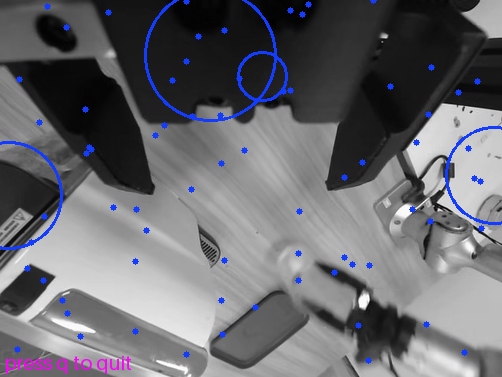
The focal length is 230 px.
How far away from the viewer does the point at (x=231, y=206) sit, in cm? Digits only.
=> 43.3
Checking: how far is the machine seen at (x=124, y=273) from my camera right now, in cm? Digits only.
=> 19.8
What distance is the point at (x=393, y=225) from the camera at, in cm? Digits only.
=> 54.2
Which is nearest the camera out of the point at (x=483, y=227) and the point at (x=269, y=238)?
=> point at (x=269, y=238)
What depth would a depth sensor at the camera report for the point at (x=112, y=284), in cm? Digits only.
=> 18.9
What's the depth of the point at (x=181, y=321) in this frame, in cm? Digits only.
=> 22.3
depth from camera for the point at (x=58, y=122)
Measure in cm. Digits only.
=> 6.7
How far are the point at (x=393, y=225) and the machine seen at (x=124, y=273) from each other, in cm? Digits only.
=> 56.7
